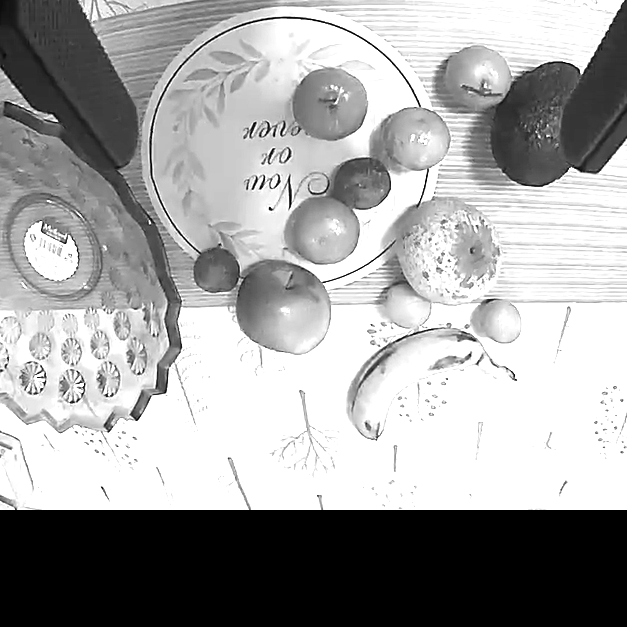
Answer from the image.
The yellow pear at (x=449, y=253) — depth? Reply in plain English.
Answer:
That's 30.2 cm.
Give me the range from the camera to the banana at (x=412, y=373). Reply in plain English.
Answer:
37.9 cm.
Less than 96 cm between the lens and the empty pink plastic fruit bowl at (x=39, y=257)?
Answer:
Yes
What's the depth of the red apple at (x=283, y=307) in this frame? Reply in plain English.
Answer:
About 33.1 cm from the camera.
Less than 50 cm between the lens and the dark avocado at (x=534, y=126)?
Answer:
Yes
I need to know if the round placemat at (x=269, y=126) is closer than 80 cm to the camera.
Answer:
Yes
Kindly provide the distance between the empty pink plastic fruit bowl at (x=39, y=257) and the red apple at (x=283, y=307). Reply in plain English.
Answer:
Best guess: 22.3 cm.
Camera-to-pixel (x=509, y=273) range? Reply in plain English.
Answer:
Depth: 36.6 cm.
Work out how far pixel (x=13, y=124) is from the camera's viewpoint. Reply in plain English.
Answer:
Around 27.0 cm.
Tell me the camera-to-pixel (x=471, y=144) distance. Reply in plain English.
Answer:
Pixel (x=471, y=144) sits about 32.5 cm away.
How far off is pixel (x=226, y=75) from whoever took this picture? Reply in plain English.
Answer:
It's roughly 31.6 cm from the lens.
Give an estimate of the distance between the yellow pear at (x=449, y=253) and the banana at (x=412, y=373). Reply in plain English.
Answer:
Straight line: 12.0 cm.
